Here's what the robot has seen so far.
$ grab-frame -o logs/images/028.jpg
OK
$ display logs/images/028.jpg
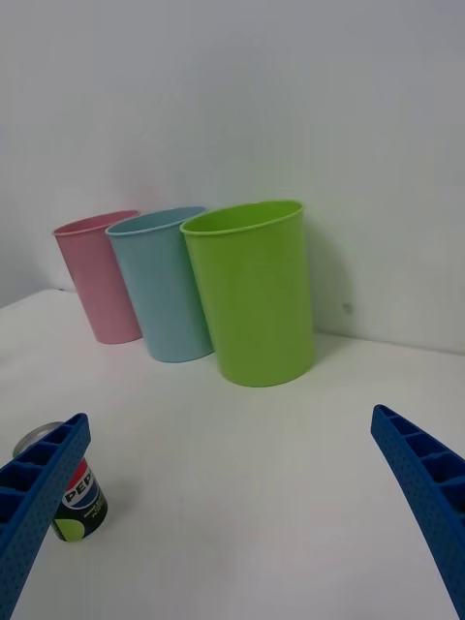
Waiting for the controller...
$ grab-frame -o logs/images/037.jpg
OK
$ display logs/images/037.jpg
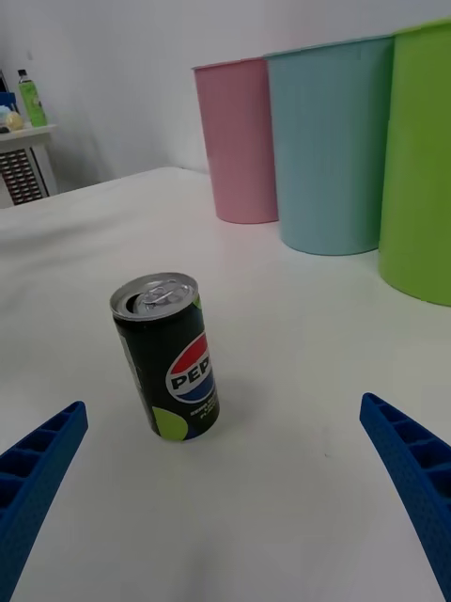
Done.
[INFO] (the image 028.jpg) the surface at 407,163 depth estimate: 0.448 m
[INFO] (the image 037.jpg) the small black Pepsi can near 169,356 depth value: 0.213 m
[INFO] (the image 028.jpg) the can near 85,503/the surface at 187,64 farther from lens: The surface at 187,64
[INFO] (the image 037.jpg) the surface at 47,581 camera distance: 0.188 m
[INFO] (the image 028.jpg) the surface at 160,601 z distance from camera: 0.296 m
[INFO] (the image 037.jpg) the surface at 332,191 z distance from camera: 0.417 m
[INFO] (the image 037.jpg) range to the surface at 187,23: 0.756 m
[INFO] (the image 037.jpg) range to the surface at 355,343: 0.315 m
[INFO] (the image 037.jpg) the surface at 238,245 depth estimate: 0.524 m
